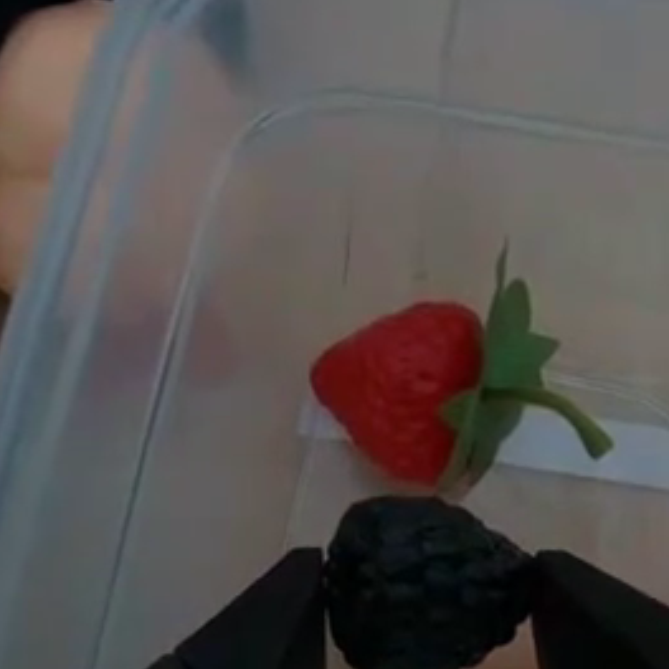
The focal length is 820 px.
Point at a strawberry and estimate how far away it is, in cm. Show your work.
Position in the image: (429, 381)
Edges: (366, 455), (557, 349)
Apparent size = √((557 − 366)² + (455 − 349)²) = 218 px
Actual size ≈ 3.4 cm
Depth = focal length × actual size ÷ apparent size = 820 × 3.4 ÷ 218 = 12.8 cm
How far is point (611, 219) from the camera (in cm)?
16.7
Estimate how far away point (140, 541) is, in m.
0.153
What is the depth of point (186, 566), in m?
0.152
